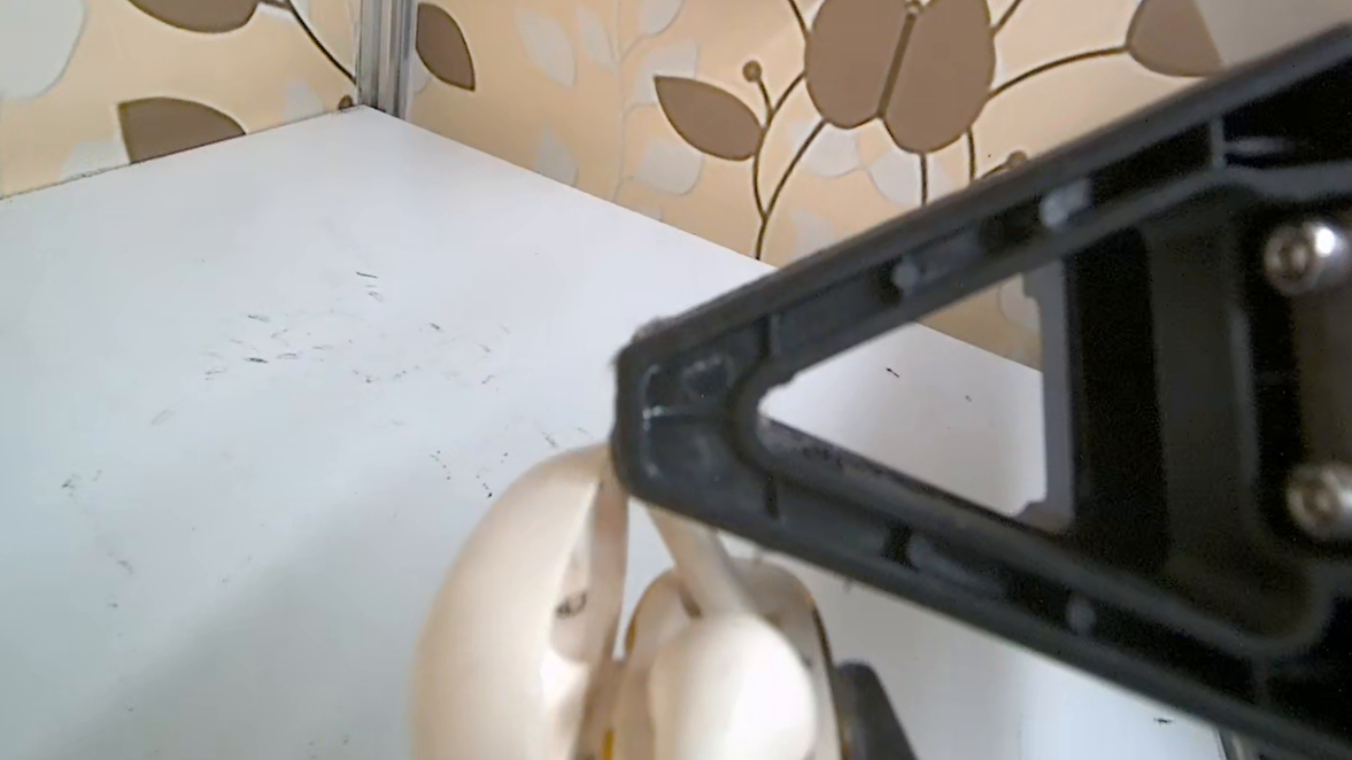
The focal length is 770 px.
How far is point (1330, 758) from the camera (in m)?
0.067
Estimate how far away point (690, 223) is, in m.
0.728
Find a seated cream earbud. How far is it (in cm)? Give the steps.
Location: (726, 681)
Edge pixels: (651, 728), (817, 717)
Size in pixels = sqrt((817 - 651)**2 + (728 - 717)**2) = 166 px
Real size ~ 1.5 cm
Distance from the camera = focal length * real size / size in pixels = 770 * 1.5 / 166 = 7.0 cm
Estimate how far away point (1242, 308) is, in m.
0.074
